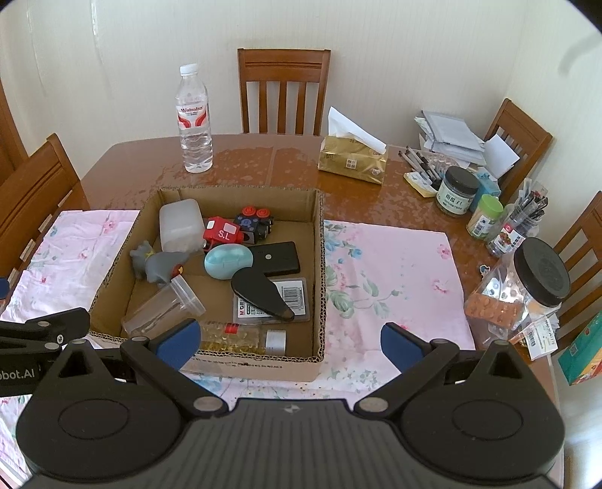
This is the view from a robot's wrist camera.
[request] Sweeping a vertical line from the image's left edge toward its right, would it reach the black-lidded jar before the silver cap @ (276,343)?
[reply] no
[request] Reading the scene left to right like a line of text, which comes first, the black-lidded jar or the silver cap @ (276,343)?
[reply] the silver cap
